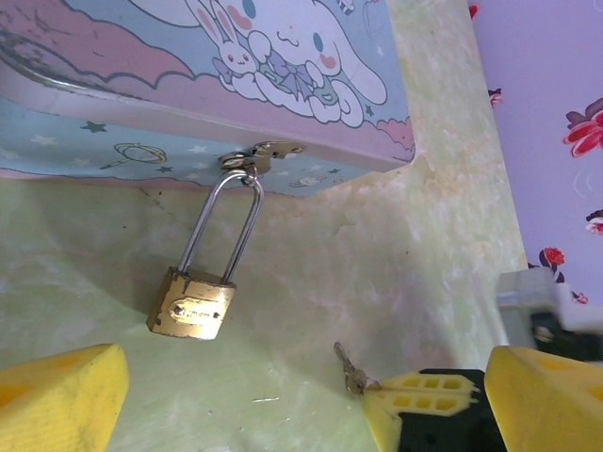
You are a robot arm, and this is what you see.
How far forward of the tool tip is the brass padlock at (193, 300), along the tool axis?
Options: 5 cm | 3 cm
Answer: 5 cm
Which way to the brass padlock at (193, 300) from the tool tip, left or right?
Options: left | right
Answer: left
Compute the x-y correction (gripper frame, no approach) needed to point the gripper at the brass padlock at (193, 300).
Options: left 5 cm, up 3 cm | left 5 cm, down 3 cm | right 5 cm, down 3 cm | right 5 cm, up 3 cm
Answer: left 5 cm, down 3 cm
